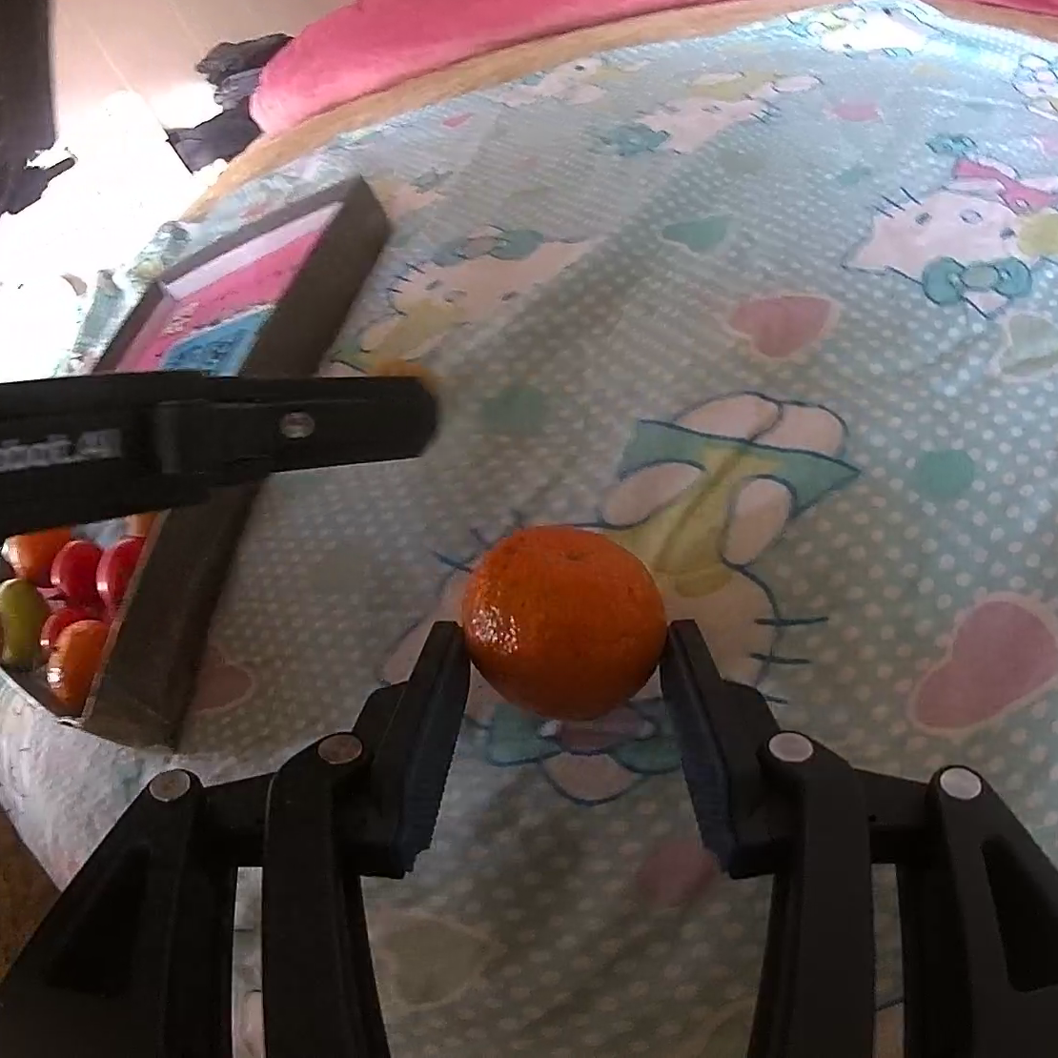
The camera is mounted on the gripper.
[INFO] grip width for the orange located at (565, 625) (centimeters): 4
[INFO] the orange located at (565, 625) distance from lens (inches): 4
